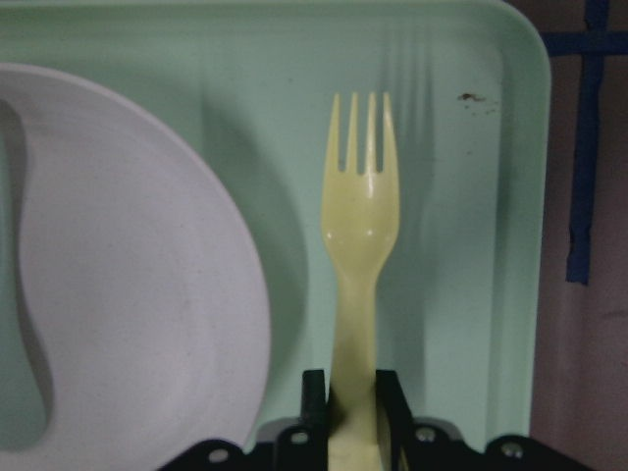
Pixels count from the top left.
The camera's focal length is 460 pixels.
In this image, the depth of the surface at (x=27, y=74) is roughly 170mm.
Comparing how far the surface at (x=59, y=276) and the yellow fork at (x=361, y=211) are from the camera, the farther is the surface at (x=59, y=276).
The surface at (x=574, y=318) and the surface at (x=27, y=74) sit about 252mm from each other.
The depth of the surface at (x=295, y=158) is 198mm.
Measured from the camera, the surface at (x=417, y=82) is 196mm away.
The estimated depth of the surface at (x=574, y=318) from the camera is 211mm.
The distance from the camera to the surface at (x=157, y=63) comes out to 192mm.
